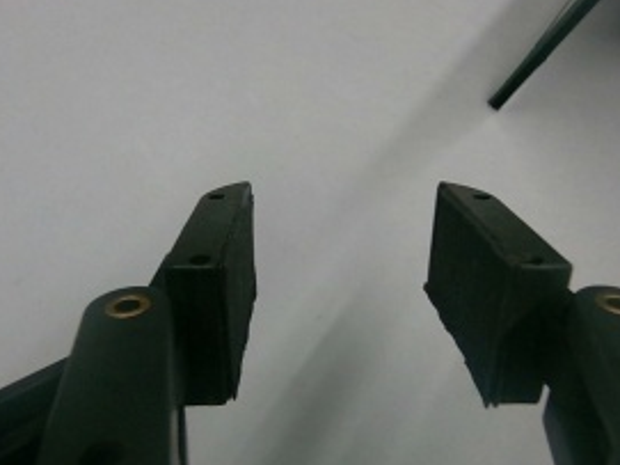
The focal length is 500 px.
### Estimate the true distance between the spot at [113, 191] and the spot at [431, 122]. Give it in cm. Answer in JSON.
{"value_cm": 11.9}

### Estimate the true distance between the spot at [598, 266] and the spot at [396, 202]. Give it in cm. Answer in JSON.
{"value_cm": 6.8}

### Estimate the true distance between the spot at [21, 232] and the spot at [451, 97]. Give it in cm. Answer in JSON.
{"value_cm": 16.4}

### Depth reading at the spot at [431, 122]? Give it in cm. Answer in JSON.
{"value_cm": 19.2}

